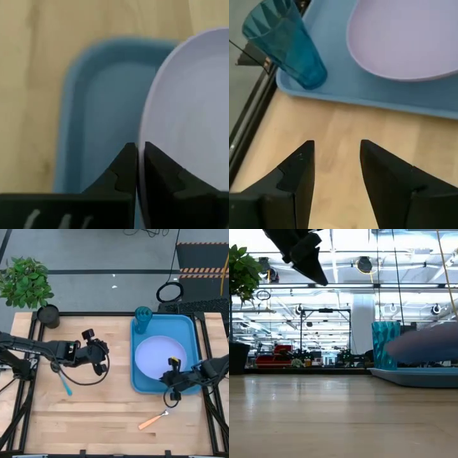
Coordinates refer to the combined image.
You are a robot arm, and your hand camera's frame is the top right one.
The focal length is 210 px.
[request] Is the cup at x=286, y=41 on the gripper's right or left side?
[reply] Left
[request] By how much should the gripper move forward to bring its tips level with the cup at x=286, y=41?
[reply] 0.227 metres
